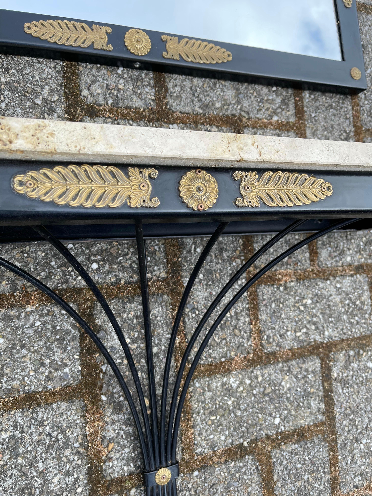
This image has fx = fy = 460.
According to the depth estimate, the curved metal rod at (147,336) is 68.2cm from the camera.
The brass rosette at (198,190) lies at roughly 52.3cm from the camera.
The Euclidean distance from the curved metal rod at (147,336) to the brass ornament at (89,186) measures 27.7cm.
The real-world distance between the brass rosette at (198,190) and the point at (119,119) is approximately 33.8cm.
